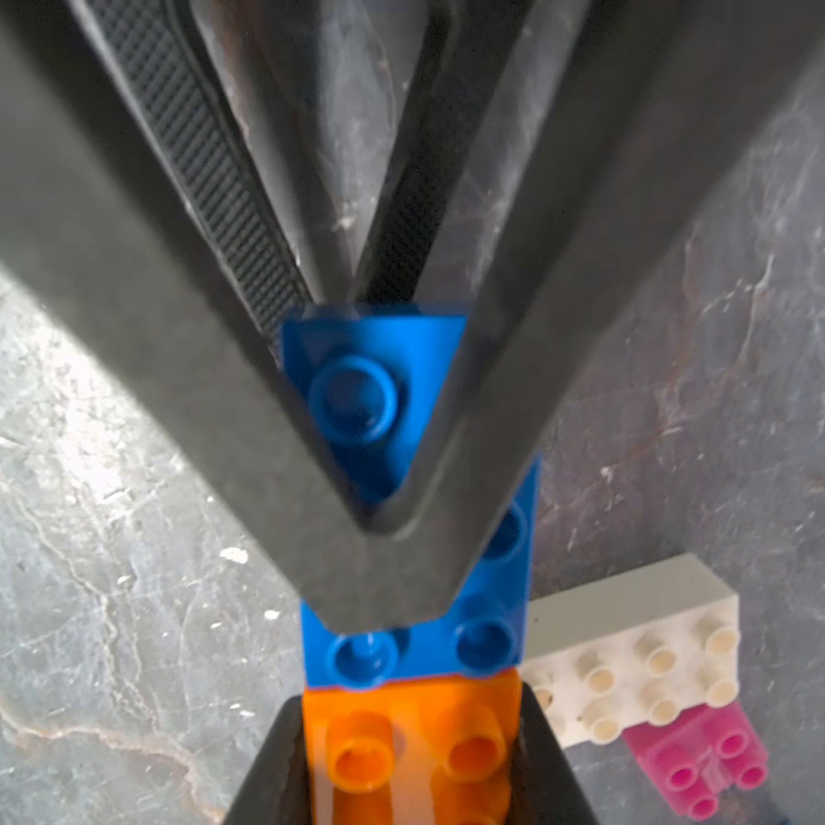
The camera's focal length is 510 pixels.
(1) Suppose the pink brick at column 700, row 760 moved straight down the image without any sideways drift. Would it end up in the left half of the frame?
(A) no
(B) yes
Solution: A
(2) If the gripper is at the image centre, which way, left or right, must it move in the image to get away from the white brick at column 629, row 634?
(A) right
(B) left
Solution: B
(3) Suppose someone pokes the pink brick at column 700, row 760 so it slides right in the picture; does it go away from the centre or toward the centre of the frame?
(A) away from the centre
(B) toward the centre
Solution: A
